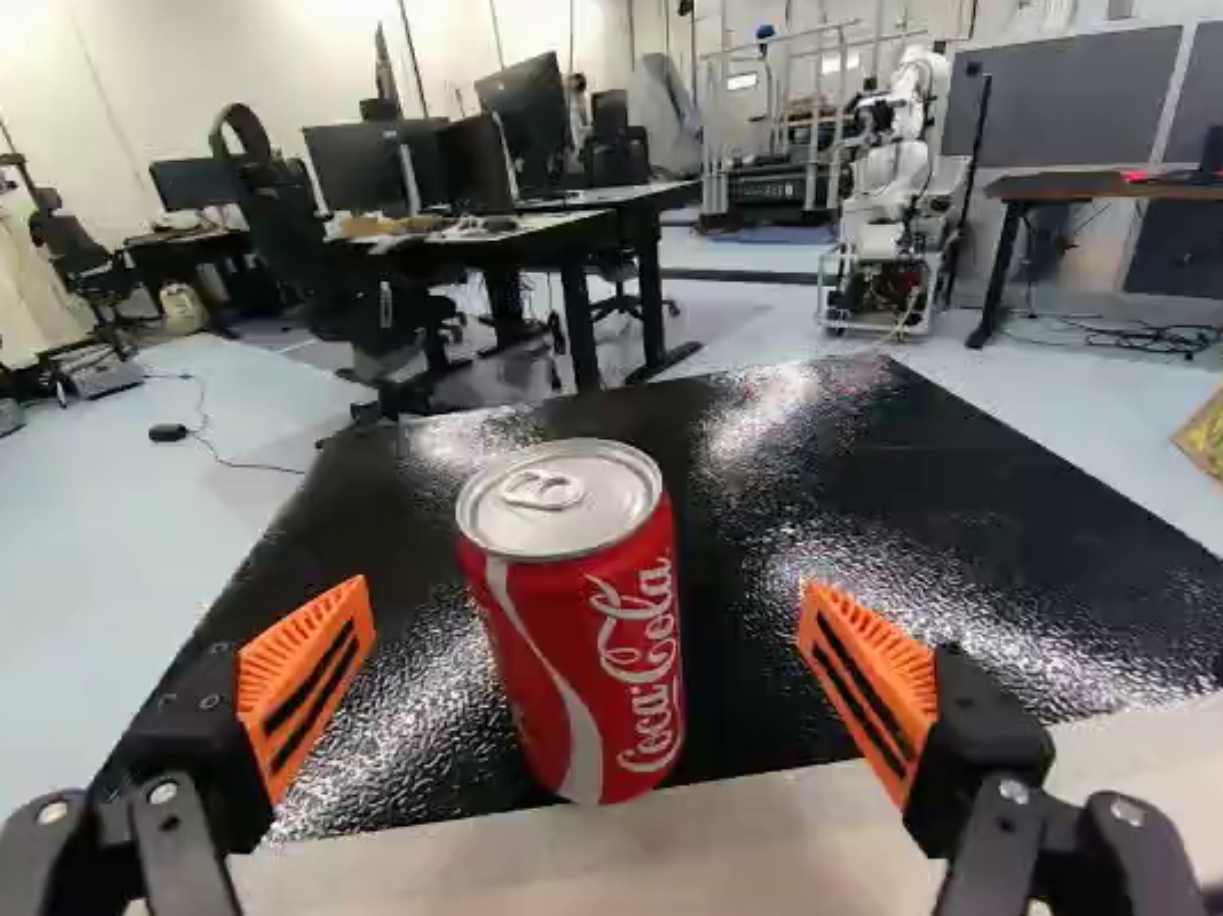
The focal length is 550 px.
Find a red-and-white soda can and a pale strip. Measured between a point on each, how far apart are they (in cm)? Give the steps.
Red-and-white soda can: at (585, 649), depth ≈ 13.9 cm
Pale strip: at (585, 894), depth ≈ 15.3 cm
Difference in the image plane ≈ 7.4 cm
Depth difference = 15.3 - 13.9 = 1.4 cm
Distance = √(difference in the image plane² + depth difference²) = √(7.4² + 1.4²) = 7.5 cm
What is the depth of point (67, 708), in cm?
128.0
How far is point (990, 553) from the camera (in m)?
0.248
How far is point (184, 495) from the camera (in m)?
2.155
